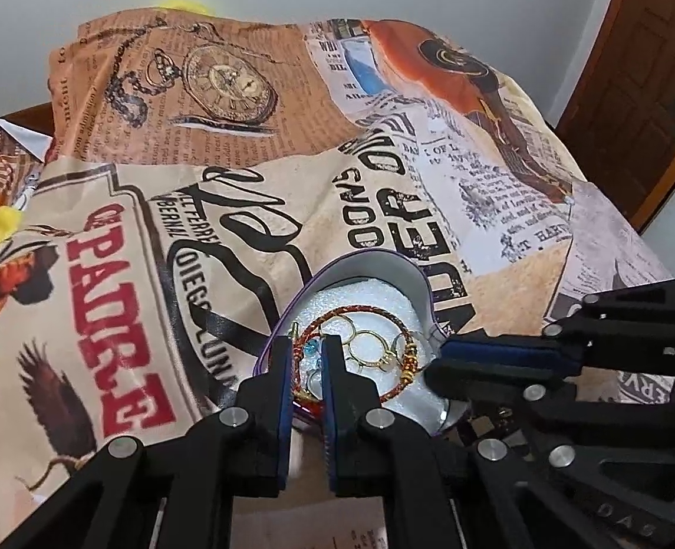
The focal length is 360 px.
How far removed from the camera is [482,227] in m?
0.259

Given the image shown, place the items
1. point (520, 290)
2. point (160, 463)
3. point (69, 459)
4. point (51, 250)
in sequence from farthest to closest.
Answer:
point (520, 290) > point (51, 250) > point (69, 459) > point (160, 463)

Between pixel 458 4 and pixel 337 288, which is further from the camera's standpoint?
pixel 458 4

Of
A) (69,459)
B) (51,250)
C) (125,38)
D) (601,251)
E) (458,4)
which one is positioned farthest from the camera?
(458,4)

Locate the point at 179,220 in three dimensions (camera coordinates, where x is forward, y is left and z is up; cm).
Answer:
(21.8, 10.2, 3.4)

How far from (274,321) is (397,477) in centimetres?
13.2

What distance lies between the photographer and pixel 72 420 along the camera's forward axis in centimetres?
12.8

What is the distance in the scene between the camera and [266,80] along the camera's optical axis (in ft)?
1.438

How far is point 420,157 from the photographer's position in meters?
0.315

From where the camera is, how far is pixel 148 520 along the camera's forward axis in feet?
0.185

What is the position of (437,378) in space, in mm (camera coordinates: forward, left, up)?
(136, -40, -41)

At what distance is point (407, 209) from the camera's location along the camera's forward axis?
26.0 cm

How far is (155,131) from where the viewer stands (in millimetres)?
323

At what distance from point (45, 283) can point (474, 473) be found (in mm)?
212

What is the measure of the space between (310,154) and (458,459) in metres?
0.357

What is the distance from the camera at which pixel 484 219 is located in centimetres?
26.6

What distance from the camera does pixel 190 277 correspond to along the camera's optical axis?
0.184m

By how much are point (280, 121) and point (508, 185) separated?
283 millimetres

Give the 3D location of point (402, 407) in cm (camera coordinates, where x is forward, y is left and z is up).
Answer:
(15.3, -3.0, -5.9)

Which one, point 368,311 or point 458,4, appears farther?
point 458,4

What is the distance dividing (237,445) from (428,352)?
121mm

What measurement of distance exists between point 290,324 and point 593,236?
28.8 centimetres

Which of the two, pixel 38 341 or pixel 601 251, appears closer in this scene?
pixel 38 341
